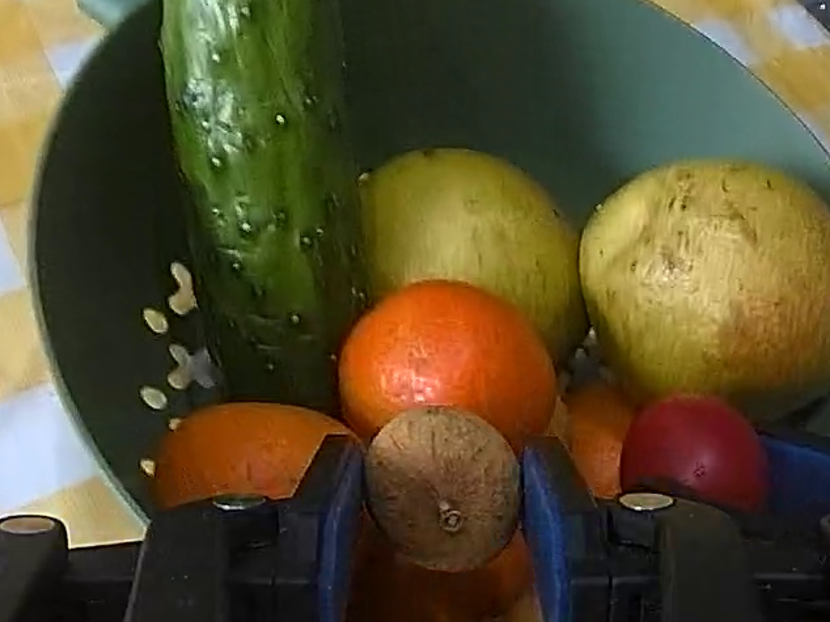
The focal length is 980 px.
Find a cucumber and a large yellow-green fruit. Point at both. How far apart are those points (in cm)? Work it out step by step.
Cucumber: at (254, 55), depth ≈ 18.8 cm
Large yellow-green fruit: at (720, 274), depth ≈ 19.6 cm
Offset in the image plane ≈ 10.4 cm
Depth offset = 19.6 - 18.8 = 0.8 cm
Total distance = √(offset in the image plane² + depth offset²) = √(10.4² + 0.8²) = 10.4 cm
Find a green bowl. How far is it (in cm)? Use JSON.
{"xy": [516, 55], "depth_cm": 27.4}
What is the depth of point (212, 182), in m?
0.192
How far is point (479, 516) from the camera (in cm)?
13.7
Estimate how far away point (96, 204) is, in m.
0.186
